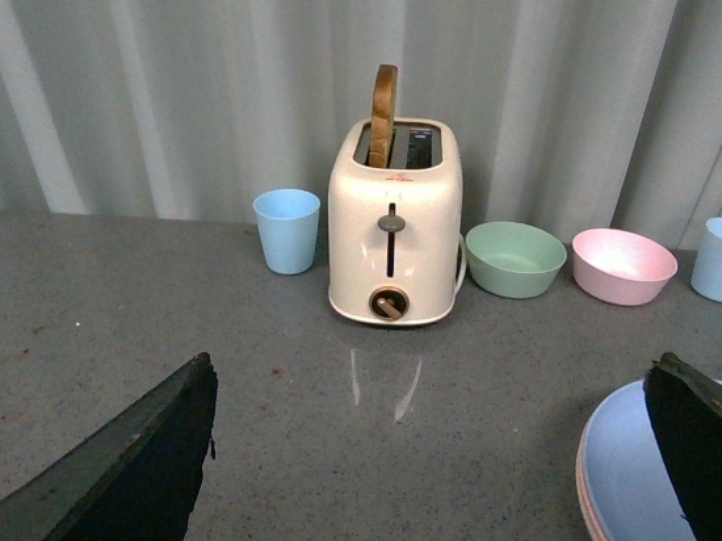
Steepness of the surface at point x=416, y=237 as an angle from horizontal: 88 degrees
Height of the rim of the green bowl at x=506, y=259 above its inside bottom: 4.0 cm
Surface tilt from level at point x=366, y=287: 90 degrees
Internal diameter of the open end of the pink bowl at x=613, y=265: 10.4 cm
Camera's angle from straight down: 58 degrees
